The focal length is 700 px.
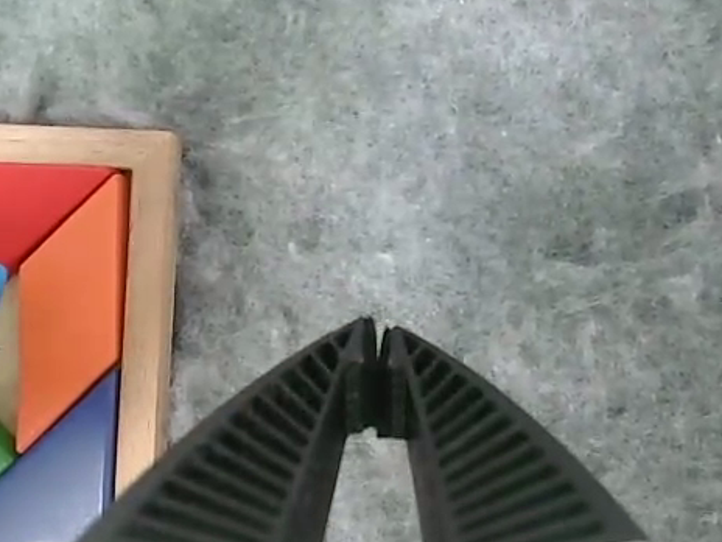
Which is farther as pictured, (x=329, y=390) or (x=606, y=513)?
(x=329, y=390)

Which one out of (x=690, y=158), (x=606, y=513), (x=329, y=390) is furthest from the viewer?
(x=690, y=158)

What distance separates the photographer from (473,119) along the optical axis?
0.19m

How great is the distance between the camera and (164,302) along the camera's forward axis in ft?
0.64

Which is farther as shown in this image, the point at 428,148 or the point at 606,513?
the point at 428,148

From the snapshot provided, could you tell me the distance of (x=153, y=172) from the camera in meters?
0.19

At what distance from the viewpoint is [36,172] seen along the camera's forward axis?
0.635 ft

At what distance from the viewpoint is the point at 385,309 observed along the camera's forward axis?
19.7 centimetres

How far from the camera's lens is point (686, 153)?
7.43 inches

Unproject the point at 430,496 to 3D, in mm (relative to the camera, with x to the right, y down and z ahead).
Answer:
(9, 30, 95)

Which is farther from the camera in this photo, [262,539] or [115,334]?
[115,334]

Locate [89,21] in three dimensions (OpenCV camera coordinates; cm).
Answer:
(-7.6, -7.0, 20.3)

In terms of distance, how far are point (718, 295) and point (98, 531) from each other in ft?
0.55

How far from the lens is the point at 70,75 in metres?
0.20

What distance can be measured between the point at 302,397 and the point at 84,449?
0.10 meters

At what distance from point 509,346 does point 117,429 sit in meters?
0.11

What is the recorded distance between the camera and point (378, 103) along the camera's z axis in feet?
0.64

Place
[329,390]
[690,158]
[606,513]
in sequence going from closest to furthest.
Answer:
[606,513], [329,390], [690,158]

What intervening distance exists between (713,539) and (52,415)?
0.590ft

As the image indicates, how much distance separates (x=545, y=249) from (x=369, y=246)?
1.95 inches

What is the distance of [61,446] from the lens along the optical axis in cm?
19.3

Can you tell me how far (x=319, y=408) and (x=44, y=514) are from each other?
119 mm

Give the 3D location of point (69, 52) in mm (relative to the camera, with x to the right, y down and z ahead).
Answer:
(-81, -62, 203)
